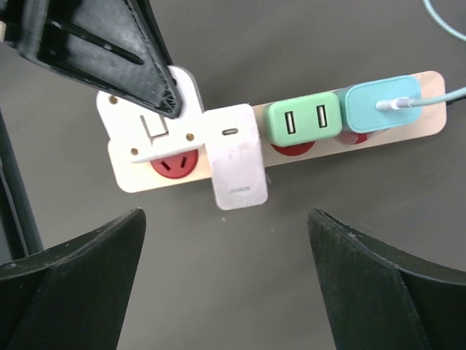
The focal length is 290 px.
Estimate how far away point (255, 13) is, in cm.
28.3
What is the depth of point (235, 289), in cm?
24.9
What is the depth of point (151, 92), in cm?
17.0
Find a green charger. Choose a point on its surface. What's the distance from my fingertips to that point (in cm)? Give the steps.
Where the fingertips would meet: pixel (225, 216), depth ≈ 14.9 cm
Green charger: pixel (303, 119), depth ≈ 16.2 cm
Forward = object depth − fingertip depth = 16.2 − 14.9 = 1.3 cm
Right of the fingertips ≈ 4.4 cm
Down from the fingertips ≈ -5.3 cm
Straight-line distance = √(forward² + right² + down²) = √(1.3² + 4.4² + (-5.3)²) = 7.0 cm
